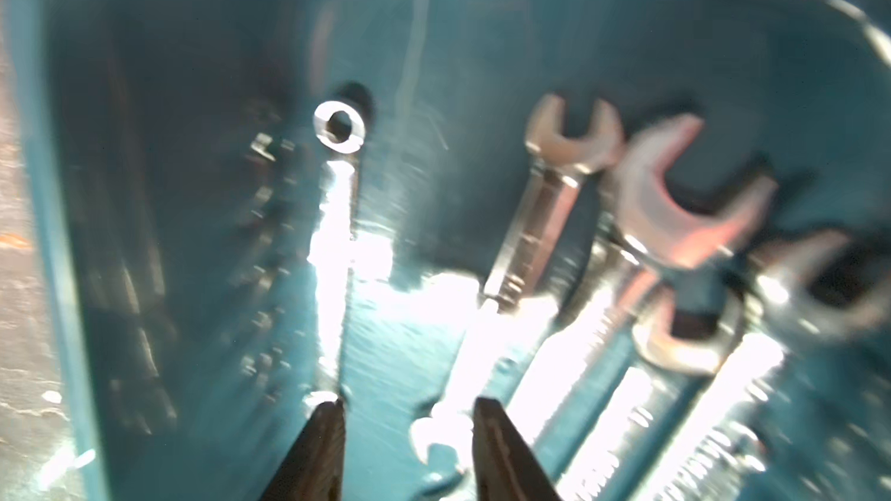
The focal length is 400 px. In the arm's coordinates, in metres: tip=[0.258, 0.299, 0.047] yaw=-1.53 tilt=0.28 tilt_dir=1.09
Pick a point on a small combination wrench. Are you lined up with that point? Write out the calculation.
Small combination wrench: at (565, 158)
Spot straight below the gripper: (432, 332)
Offset right in the image ≈ 0.033 m
Offset up in the image ≈ 0.056 m
Image right, in the arm's axes = (cos(yaw), sin(yaw)) = (cos(-1.53), sin(-1.53)) = (0.041, -0.999)
Image up, in the arm's axes = (-sin(yaw), cos(yaw)) = (0.999, 0.041)
Move = offset right × image right + offset up × image up = 0.033 × (0.041, -0.999) + 0.056 × (0.999, 0.041) = (0.057, -0.031) m
Target = tip + move = (0.258, 0.299) + (0.057, -0.031) = (0.315, 0.268) m
Length of the move = √(0.057² + (-0.031)²) = 0.065 m
Lined up (within 0.02 m)? 0.065 ≥ 0.02, so no
